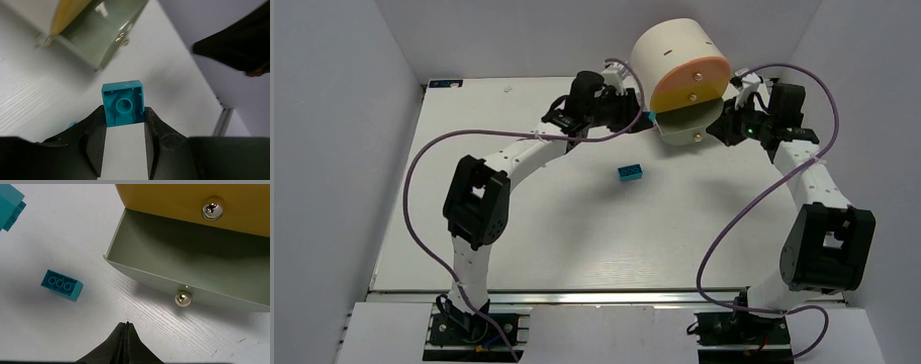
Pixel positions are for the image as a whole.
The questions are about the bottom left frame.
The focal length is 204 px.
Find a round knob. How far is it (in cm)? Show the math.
Pixel: (213, 208)
Edges: (202, 209), (222, 209)
Apparent size = 222 - 202 = 20 px
Actual size: about 2.0 cm
Depth = focal length * actual size / apparent size = 204 * 2.0 / 20 = 20.4 cm
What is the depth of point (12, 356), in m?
0.35
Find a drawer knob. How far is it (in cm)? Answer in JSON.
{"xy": [184, 299], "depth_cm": 26.1}
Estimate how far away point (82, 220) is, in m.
0.39
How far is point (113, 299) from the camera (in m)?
0.34
